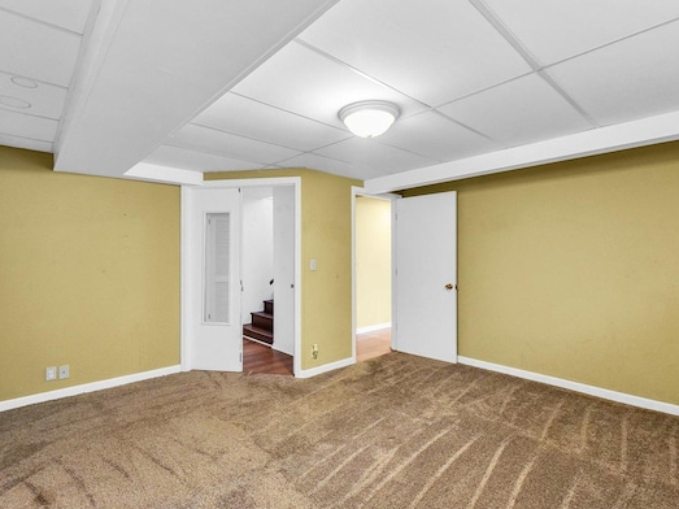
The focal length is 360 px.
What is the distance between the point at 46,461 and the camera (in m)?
2.31

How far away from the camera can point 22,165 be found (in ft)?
10.5

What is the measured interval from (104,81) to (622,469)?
3611 millimetres

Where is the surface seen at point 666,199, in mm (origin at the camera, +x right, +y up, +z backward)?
(2757, 462, -3058)

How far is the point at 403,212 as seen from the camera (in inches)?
193

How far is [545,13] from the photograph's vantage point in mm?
1537

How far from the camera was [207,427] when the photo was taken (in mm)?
2791

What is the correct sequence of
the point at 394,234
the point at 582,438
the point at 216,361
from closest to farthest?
the point at 582,438 → the point at 216,361 → the point at 394,234

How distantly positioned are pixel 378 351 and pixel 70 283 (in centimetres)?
369

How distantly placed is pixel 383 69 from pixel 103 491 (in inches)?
111

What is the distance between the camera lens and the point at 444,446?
2.54 m

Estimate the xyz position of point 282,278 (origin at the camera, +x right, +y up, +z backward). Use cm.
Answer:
(-77, -33, -484)

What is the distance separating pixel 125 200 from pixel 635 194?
4.89m

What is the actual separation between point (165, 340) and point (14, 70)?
2.90 metres

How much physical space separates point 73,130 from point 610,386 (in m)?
4.77

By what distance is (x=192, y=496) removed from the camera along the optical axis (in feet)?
6.55

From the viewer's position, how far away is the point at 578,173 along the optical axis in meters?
3.55

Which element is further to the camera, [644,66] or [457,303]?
[457,303]

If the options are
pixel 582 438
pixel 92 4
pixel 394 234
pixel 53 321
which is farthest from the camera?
pixel 394 234

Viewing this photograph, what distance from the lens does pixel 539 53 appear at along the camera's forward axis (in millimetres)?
1833

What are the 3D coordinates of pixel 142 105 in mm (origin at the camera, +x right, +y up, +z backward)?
(-1046, 787, -1918)

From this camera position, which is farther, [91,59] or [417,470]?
[417,470]
